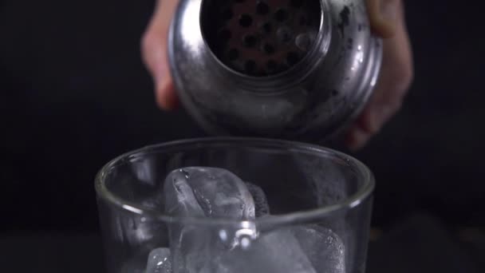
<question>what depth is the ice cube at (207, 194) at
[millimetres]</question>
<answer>Roughly 286 millimetres.</answer>
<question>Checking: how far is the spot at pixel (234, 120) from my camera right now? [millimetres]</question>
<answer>313 millimetres.</answer>
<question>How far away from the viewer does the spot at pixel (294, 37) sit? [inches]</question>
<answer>Estimated at 12 inches.</answer>
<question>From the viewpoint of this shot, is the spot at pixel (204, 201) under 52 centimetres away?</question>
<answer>Yes.</answer>
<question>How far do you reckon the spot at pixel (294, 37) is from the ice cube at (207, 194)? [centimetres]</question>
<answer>About 6 centimetres.</answer>
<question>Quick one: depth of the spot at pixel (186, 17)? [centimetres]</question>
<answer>It's 32 centimetres away.</answer>
